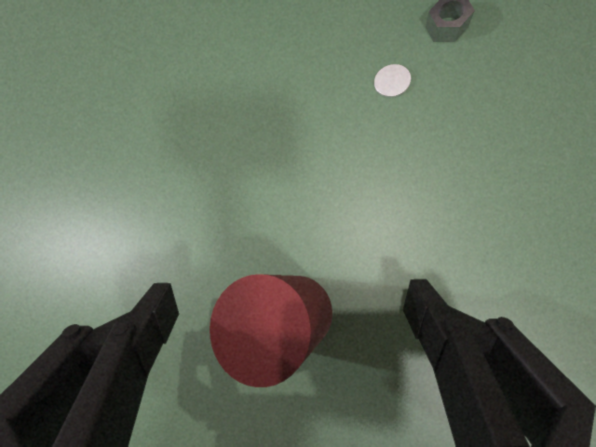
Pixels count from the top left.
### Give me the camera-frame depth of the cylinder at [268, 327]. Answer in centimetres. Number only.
10

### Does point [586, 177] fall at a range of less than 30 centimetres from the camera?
Yes

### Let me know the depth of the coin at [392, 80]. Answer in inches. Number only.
6

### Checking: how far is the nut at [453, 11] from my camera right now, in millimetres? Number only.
158

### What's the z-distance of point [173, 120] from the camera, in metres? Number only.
0.20

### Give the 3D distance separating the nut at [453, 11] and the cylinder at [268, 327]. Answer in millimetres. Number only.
189

